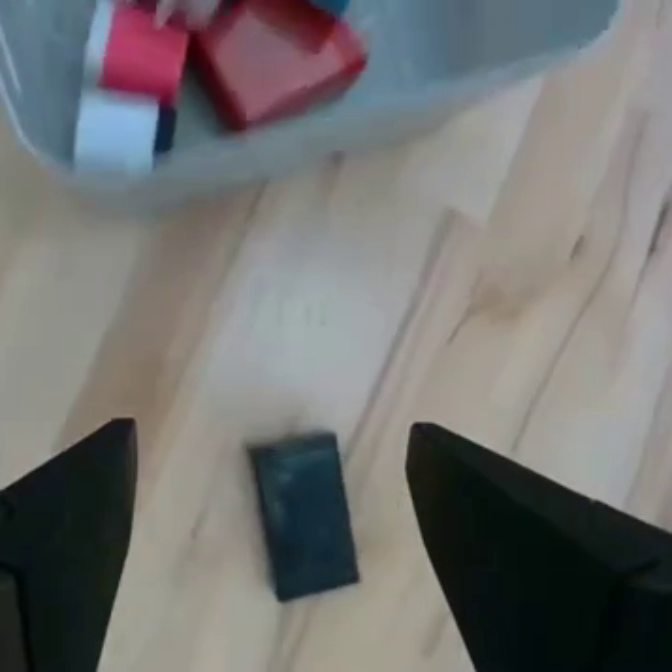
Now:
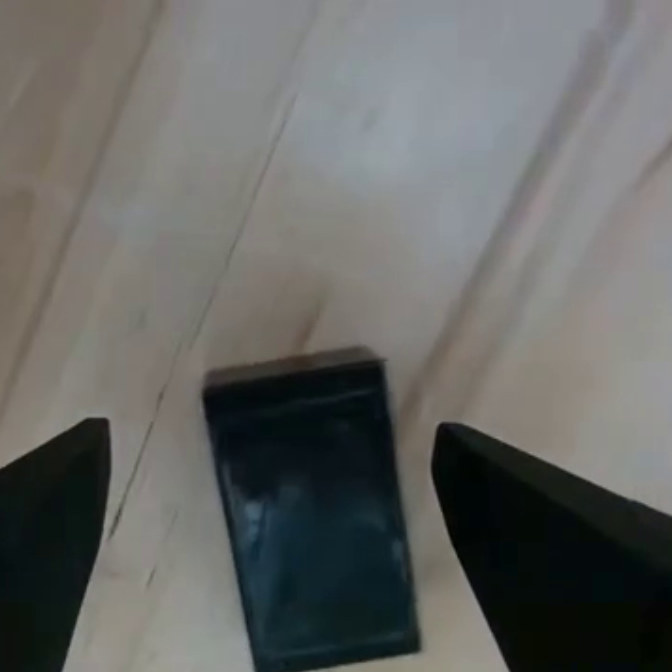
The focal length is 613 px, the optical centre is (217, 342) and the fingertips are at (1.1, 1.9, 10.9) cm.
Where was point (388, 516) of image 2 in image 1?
[342, 509]
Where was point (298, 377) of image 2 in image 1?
[292, 442]
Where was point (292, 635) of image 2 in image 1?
[296, 575]
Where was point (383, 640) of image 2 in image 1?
[342, 577]
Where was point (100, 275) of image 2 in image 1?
[194, 396]
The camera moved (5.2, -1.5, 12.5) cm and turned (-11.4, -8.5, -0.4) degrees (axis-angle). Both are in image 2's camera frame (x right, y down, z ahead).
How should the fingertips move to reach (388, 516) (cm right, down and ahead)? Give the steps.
Match in image 1: (342, 509)
Lens distortion: small
With the camera's turn undone = (342, 509) rotated by (11.4, 8.5, 0.4) degrees = (434, 388)
Parallax in y = 388 - 516 = -128 px
Pixels from centre = 388 - 342 = 46 px
Depth = (focal length * move down - pixels from centre * move ahead) / parallax = (613 * (-1.5) - 46 * 12.5) / (-128) = (-919.5 - 575) / (-128) = -1494.5 / (-128) = 11.7 cm
Right of the camera = (x - centre x) * depth / focal length = (388 - 217) * 11.7 / 613 = 3.3 cm
Down from the camera = (y - centre y) * depth / focal length = (516 - 342) * 11.7 / 613 = 3.3 cm
Offset = (right, down, depth) - fingertips = (3.3, 3.3, 11.7) - (1.1, 1.9, 10.9) = (2.2, 1.4, 0.8) cm
Would closing now pinch that exact spot? maybe
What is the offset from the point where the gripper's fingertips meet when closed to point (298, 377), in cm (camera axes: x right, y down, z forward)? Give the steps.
Match in image 1: (292, 442)
Lens distortion: small
With the camera's turn undone = (292, 442) rotated by (11.4, 8.5, 0.4) degrees = (385, 321)
Parallax in x = 385 - 298 = 87 px
Pixels from centre = 385 - 217 = 168 px
Depth = (focal length * move right - pixels from centre * move ahead) / parallax = (613 * 5.2 - 168 * 12.5) / 87 = (3187.6 - 2100) / 87 = 1087.6 / 87 = 12.5 cm
Right of the camera = (x - centre x) * depth / focal length = (298 - 217) * 12.5 / 613 = 1.7 cm
Down from the camera = (y - centre y) * depth / focal length = (377 - 342) * 12.5 / 613 = 0.7 cm
Offset = (right, down, depth) - fingertips = (1.7, 0.7, 12.5) - (1.1, 1.9, 10.9) = (0.6, -1.2, 1.6) cm
Would closing now pinch that exact spot? no
